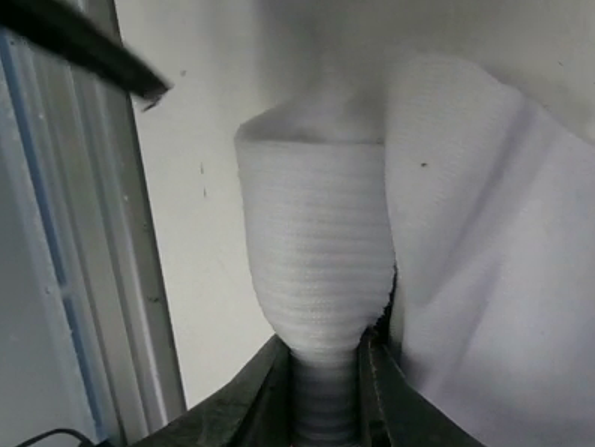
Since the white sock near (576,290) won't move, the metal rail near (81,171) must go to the right in the image to meet it.
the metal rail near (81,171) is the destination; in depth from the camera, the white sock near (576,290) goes farther
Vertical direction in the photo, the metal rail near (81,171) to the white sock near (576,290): down.
